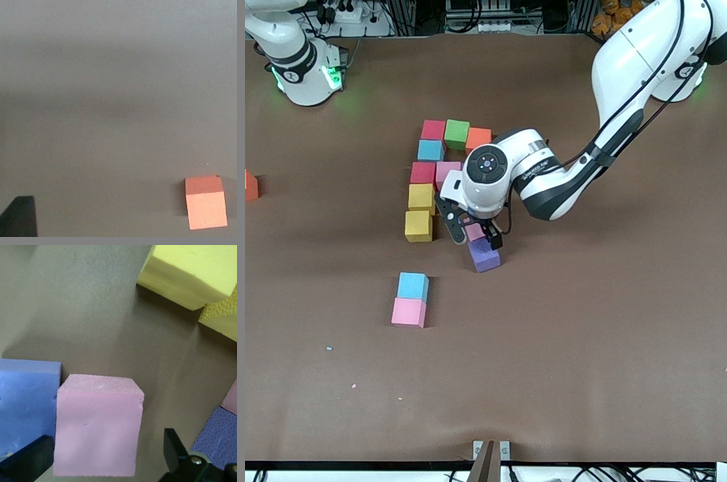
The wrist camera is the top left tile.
Planning a pinch grasp on the loose orange block seen at <205, 200>: how wide is it? Report lengths in centimeters. A rough figure will do.
Approx. 6 centimetres
distance from camera to the loose orange block seen at <205, 200>? Report lengths in centimeters. A rough figure will do.
Approx. 57 centimetres
